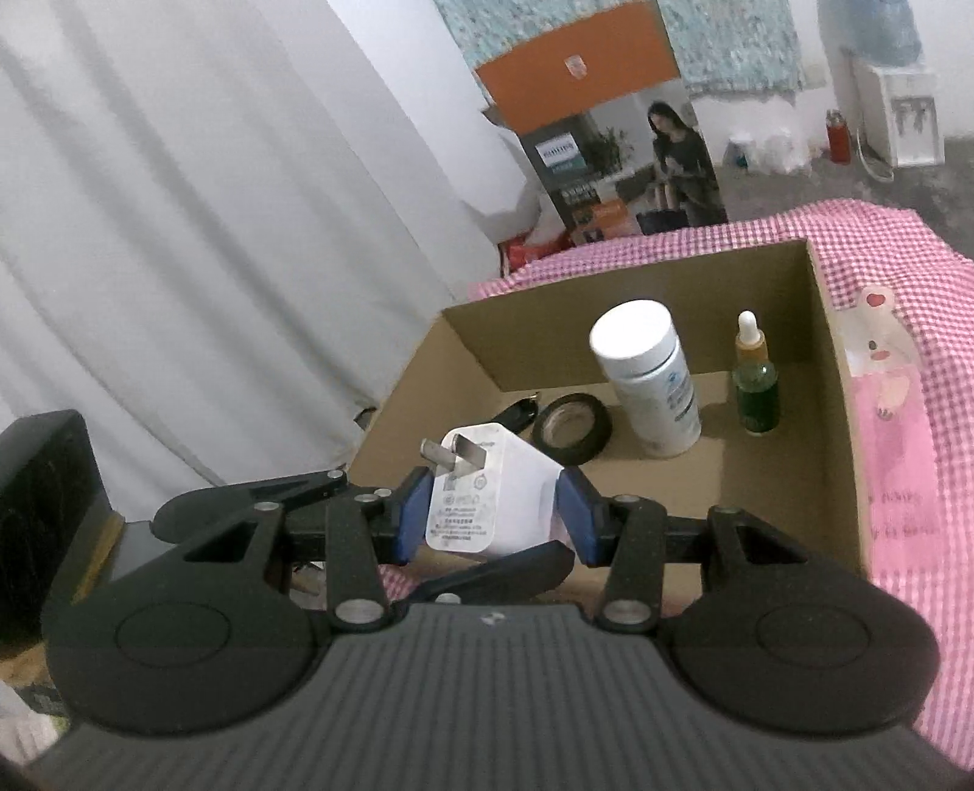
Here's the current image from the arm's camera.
Edge to edge, how wide is the white bottle in inches? Tell me briefly.

The white bottle: about 1.9 in.

Give me the depth of the white bottle. In inches, please. Tell me briefly.

The white bottle sits about 9.9 in away.

